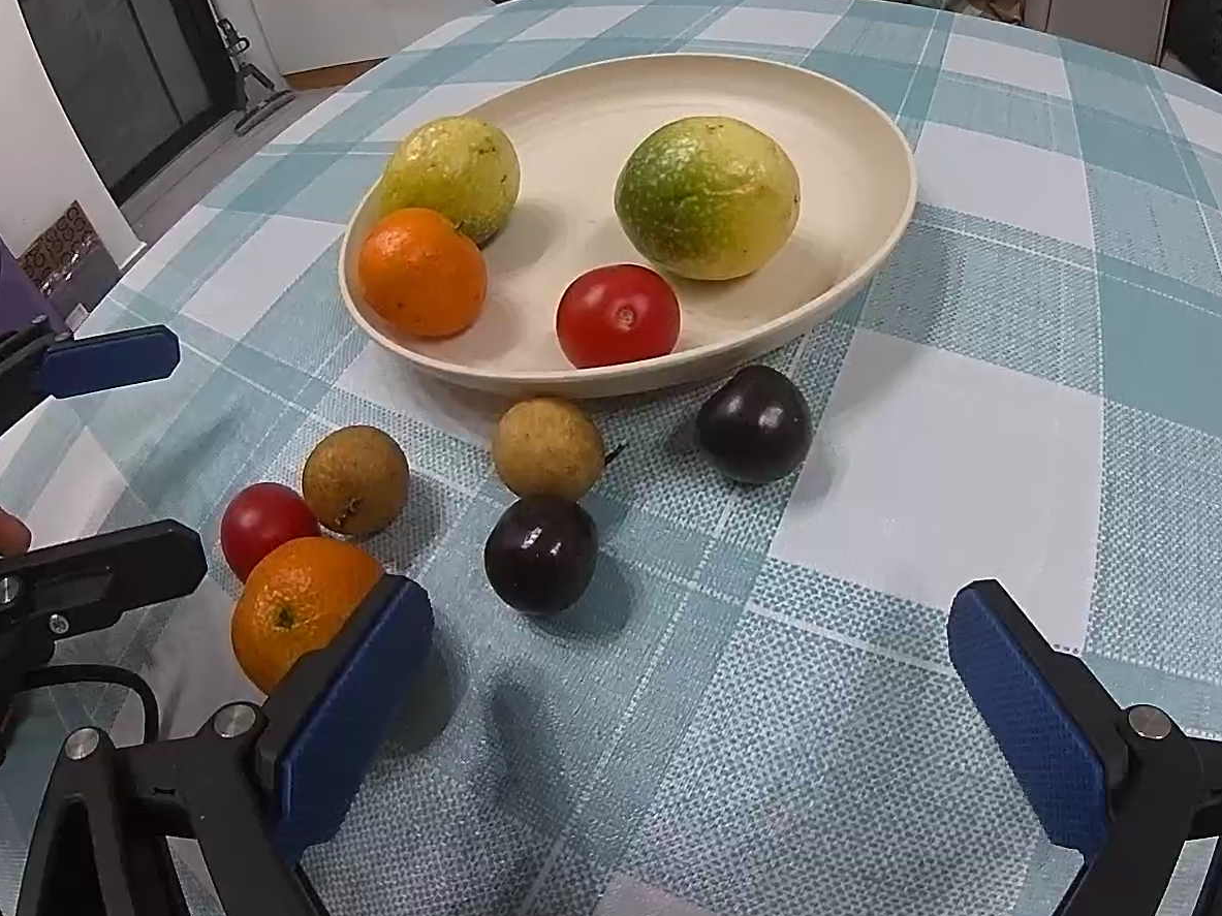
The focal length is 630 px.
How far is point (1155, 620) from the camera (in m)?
0.113
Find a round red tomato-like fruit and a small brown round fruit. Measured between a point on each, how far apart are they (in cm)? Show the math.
Round red tomato-like fruit: pixel (616, 316), depth: about 14.7 cm
Small brown round fruit: pixel (357, 470), depth: about 13.6 cm
Difference across the image: about 7.2 cm
Depth difference = 14.7 - 13.6 = 1.1 cm
Distance = sqrt(difference across the image^2 + depth difference^2) = sqrt(7.2^2 + 1.1^2) = 7.3 cm
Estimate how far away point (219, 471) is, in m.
0.171
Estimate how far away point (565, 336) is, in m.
0.153
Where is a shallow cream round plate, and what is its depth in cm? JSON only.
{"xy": [575, 125], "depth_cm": 26.1}
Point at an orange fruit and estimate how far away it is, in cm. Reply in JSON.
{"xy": [306, 586], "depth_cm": 10.6}
